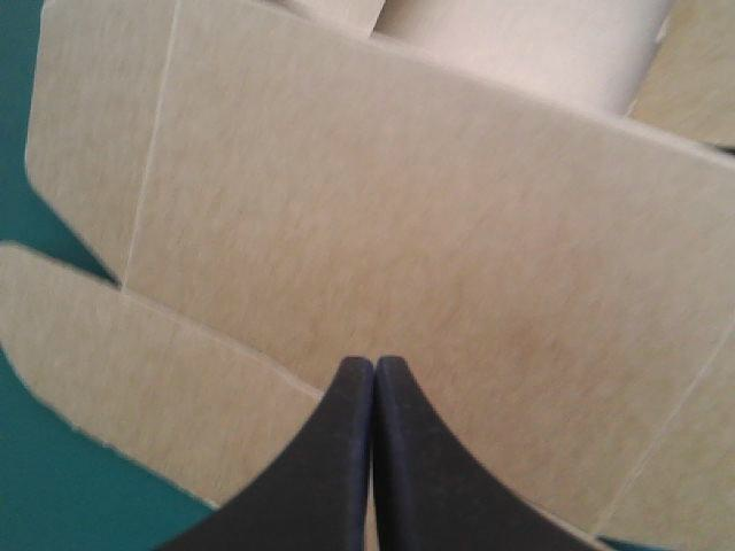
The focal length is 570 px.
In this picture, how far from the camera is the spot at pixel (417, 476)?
Maybe 7.6 centimetres.

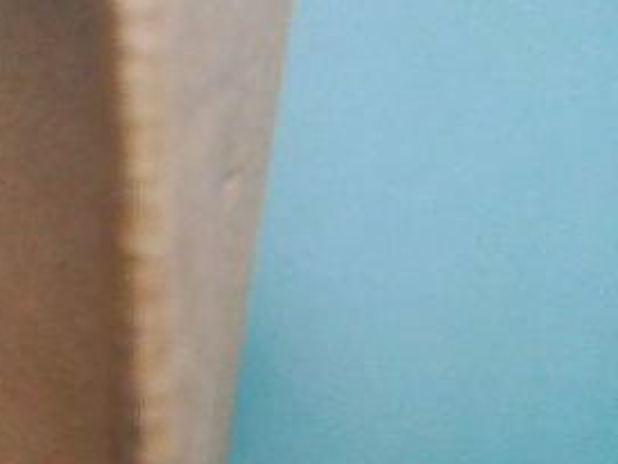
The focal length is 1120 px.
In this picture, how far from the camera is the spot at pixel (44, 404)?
Maybe 17.5 centimetres.

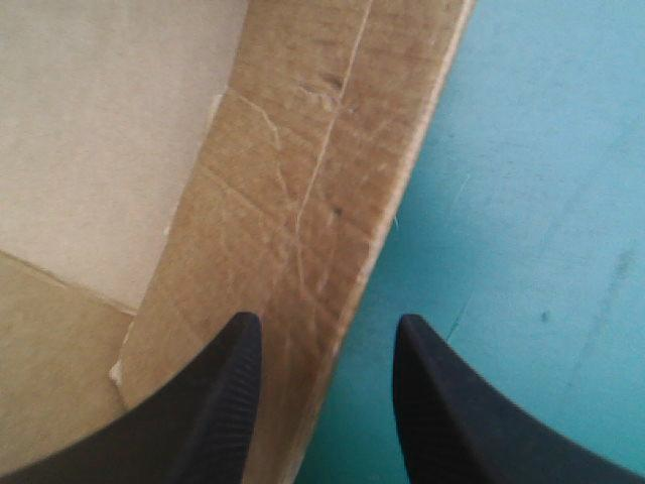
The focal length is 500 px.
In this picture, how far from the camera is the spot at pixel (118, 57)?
Maybe 22.2 centimetres.

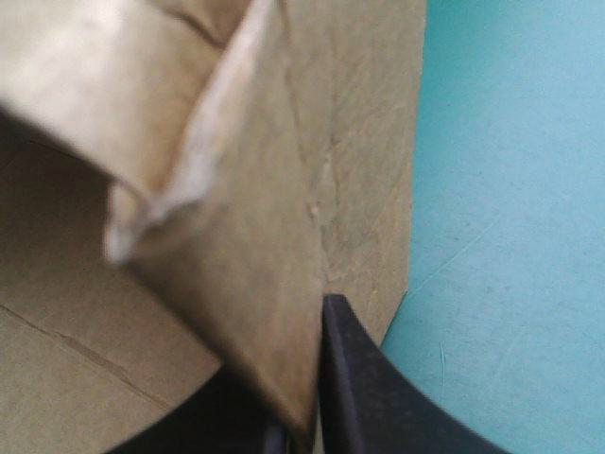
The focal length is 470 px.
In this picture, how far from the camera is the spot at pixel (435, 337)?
Maybe 21.2 centimetres.

